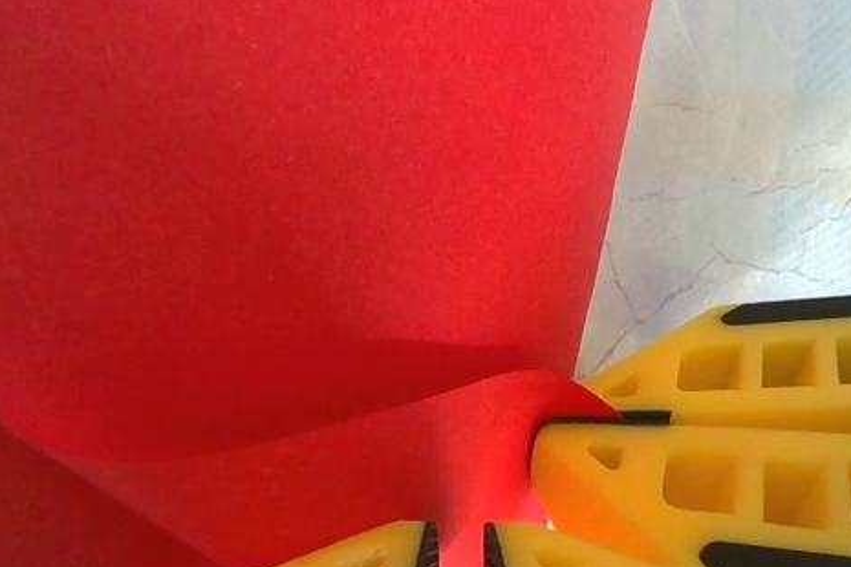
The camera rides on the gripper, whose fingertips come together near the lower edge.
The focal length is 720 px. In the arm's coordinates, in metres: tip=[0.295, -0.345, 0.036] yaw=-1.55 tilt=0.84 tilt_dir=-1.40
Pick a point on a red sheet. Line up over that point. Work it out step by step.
Red sheet: at (291, 99)
Going straight down, the gripper lands at: (383, 510)
Offset right in the image ~ -0.010 m
Offset up in the image ~ 0.057 m
Image right, in the arm's axes = (cos(yaw), sin(yaw)) = (cos(-1.55), sin(-1.55)) = (0.021, -1.000)
Image up, in the arm's axes = (-sin(yaw), cos(yaw)) = (1.000, 0.021)
Move = offset right * image right + offset up * image up = -0.010 * (0.021, -1.000) + 0.057 * (1.000, 0.021) = (0.057, 0.011) m
Target = tip + move = (0.295, -0.345) + (0.057, 0.011) = (0.352, -0.334) m
Length of the move = sqrt(0.057**2 + 0.011**2) = 0.058 m
Lined up already (within 0.02 m)? 0.058 >= 0.02, so no
